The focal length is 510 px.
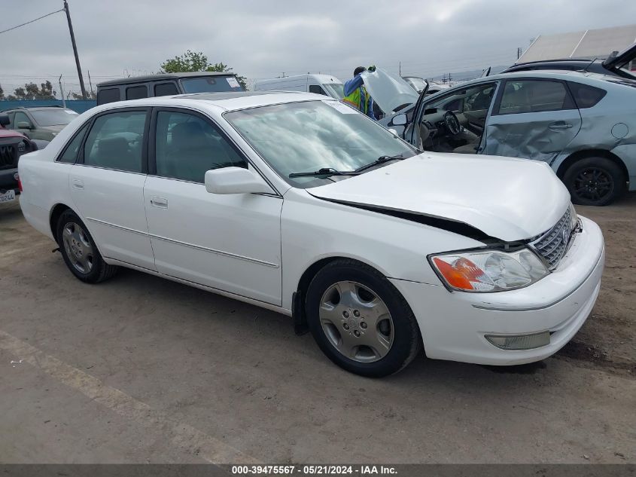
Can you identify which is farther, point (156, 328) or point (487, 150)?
point (487, 150)

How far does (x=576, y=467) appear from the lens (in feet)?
7.39

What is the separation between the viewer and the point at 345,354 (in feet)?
10.0

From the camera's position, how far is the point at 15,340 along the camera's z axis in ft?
12.4

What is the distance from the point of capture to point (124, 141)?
13.5 feet

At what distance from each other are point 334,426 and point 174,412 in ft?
2.93

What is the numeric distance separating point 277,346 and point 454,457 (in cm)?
146

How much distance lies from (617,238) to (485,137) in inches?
83.4

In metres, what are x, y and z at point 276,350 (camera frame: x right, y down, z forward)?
(-0.28, 0.74, 3.44)

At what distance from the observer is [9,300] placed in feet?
14.9

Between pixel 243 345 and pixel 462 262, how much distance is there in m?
1.70

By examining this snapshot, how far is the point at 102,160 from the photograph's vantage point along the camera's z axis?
14.0 feet

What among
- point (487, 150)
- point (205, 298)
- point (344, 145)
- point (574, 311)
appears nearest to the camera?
point (574, 311)

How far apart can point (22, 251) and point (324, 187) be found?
4.58 meters

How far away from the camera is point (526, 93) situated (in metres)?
6.22

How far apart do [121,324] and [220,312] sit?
747 mm

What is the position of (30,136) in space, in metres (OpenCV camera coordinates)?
(-6.17, -2.20, 11.03)

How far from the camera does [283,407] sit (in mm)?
2812

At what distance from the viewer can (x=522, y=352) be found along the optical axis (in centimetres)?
254

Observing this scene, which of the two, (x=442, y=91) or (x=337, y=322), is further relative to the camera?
(x=442, y=91)

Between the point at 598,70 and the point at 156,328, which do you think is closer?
the point at 156,328

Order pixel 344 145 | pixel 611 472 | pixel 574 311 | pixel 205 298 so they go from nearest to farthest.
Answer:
pixel 611 472 → pixel 574 311 → pixel 344 145 → pixel 205 298

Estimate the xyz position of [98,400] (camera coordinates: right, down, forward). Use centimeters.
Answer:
(-127, 94, 297)
